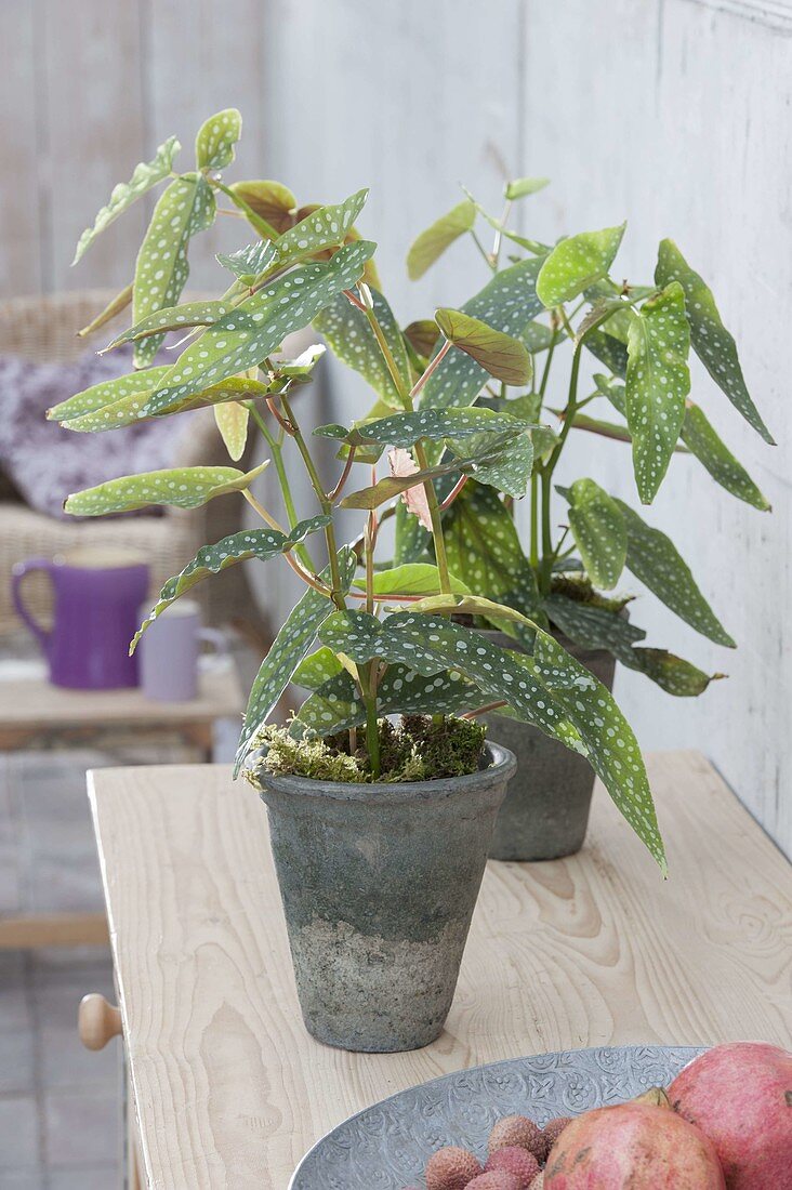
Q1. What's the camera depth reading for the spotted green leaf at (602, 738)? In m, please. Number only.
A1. 1.3

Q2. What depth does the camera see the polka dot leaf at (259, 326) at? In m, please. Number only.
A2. 1.2

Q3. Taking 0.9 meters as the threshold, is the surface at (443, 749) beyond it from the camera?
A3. yes

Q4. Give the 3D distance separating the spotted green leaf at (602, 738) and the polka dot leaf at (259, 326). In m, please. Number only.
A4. 0.3

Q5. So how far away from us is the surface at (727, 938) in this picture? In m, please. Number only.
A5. 1.4

